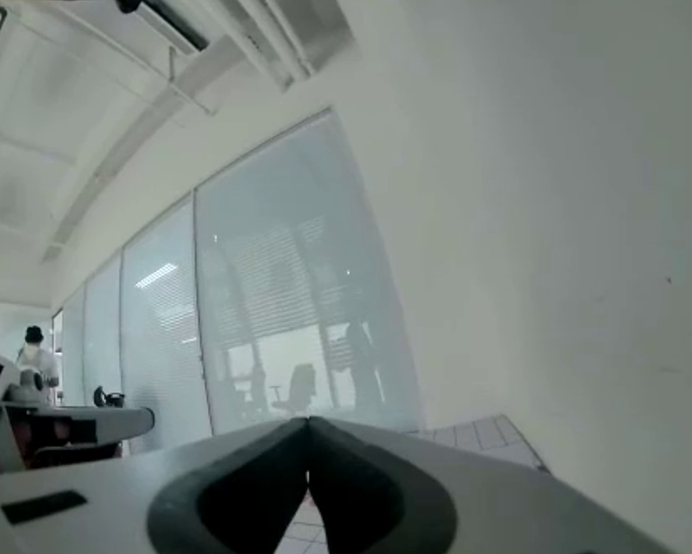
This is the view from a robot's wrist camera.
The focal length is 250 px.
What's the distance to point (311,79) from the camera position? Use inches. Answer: around 55.3 in
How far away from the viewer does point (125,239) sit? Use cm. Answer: around 182.6 cm
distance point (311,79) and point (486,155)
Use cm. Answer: around 117.8 cm
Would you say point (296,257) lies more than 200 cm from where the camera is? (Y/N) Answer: N
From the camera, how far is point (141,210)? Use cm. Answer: around 180.1 cm
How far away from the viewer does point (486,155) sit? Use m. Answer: around 0.953 m
